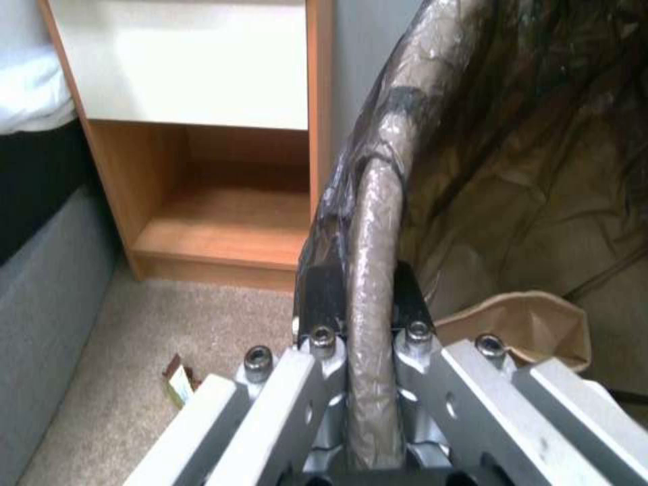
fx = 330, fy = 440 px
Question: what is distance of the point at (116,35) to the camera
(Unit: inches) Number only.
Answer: 17.6

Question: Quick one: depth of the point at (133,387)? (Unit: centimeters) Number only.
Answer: 55.5

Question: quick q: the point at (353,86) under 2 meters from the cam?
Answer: Yes.

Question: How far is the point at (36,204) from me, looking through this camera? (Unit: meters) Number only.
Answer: 0.483

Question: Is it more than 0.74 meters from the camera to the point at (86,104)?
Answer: No.

